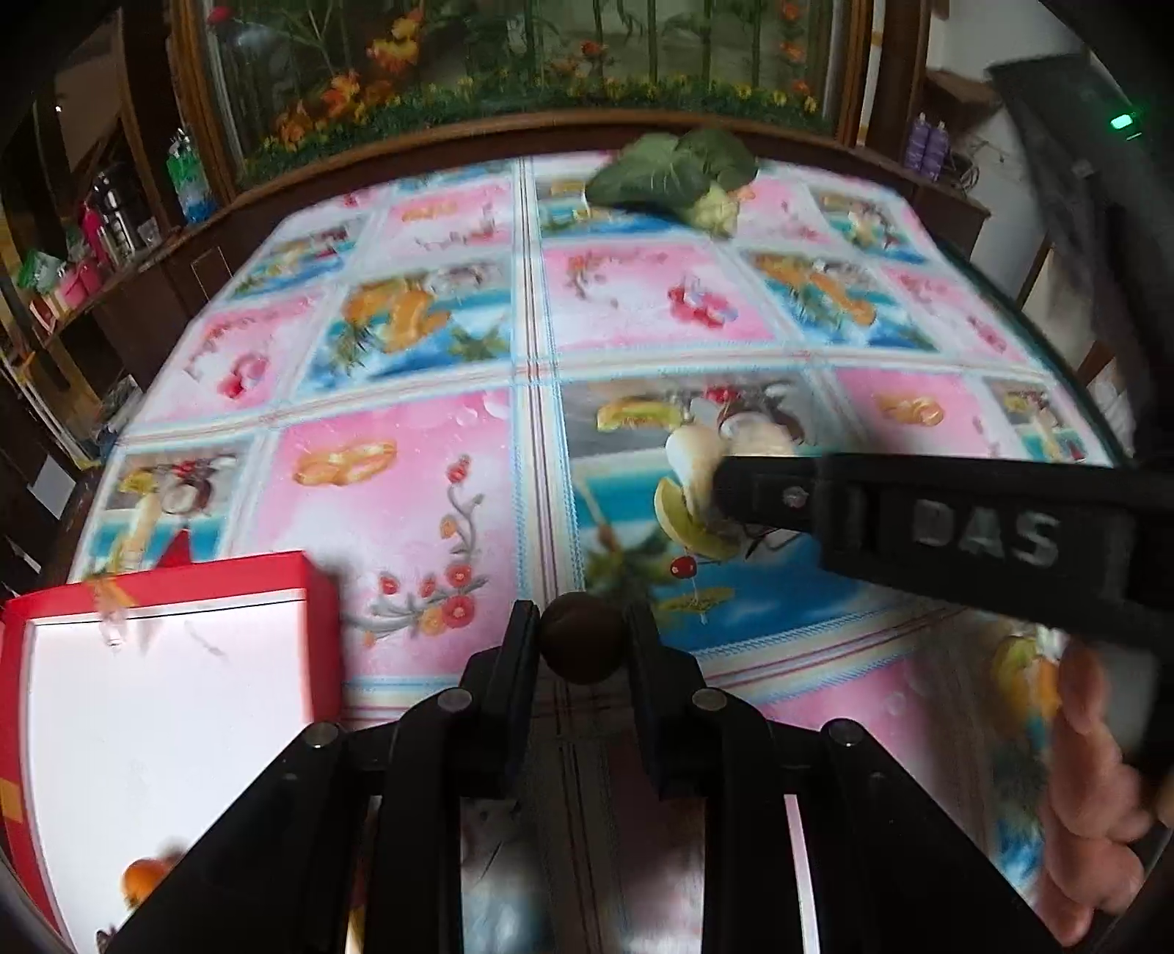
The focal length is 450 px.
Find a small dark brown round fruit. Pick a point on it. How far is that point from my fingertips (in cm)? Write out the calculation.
Where the fingertips would meet: at (581, 614), depth ≈ 13.1 cm
Small dark brown round fruit: at (580, 637), depth ≈ 10.9 cm
Forward = object depth - fingertip depth = 10.9 - 13.1 = -2.2 cm
Right of the fingertips ≈ 0.0 cm
Down from the fingertips ≈ 0.0 cm
Total distance = √(forward² + right² + down²) = √((-2.2)² + 0.0² + 0.0²) = 2.2 cm
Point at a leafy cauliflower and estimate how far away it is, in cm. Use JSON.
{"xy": [682, 175], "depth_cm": 27.6}
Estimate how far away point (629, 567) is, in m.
0.152
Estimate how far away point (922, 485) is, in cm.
4.5
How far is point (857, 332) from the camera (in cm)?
23.3
